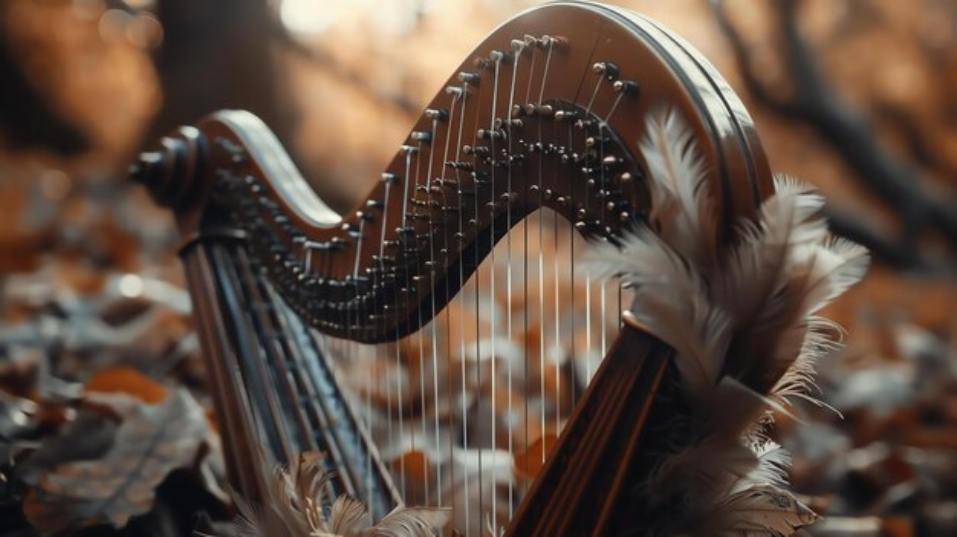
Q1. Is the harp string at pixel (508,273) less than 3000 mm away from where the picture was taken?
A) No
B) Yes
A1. B)

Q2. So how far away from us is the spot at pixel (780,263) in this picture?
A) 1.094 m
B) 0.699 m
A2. A)

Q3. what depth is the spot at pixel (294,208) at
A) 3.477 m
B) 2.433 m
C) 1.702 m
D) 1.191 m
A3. C)

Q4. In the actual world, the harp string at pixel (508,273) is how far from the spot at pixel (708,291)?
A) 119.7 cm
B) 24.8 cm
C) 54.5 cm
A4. B)

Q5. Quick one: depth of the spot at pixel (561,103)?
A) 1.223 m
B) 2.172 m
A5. A)

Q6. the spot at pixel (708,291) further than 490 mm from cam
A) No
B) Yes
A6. B)

